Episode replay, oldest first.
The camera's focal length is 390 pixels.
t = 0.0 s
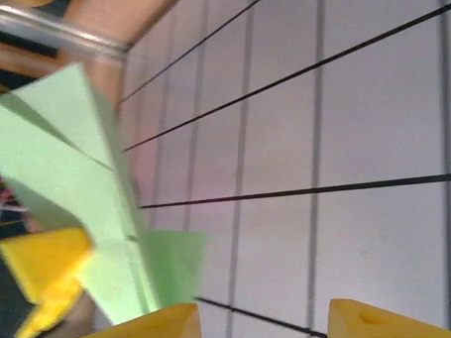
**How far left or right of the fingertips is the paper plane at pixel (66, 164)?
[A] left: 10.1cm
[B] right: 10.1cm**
A

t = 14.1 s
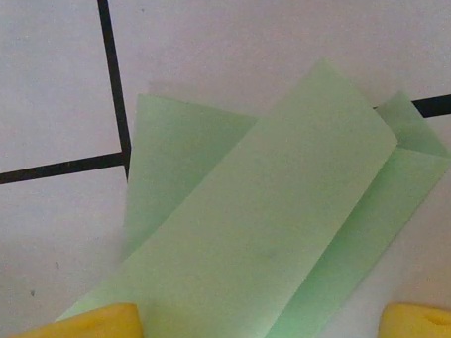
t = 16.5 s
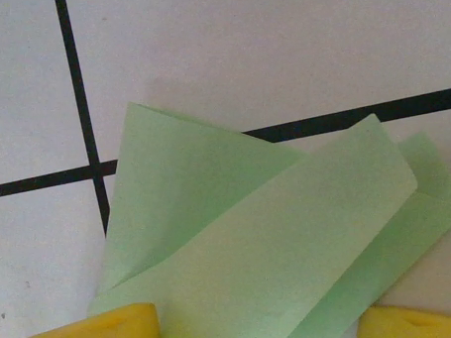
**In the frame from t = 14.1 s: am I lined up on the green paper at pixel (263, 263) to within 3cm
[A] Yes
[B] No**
A

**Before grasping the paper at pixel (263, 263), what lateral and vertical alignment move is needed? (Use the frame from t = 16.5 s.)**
Right: 0.0cm; up: 1.6cm

